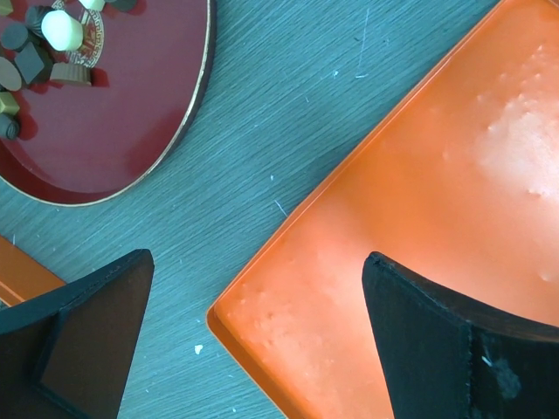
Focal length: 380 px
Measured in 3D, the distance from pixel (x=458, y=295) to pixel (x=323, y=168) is nineteen centimetres.
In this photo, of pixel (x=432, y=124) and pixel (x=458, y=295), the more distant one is pixel (x=432, y=124).
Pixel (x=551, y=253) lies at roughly twenty-four centimetres from the camera.
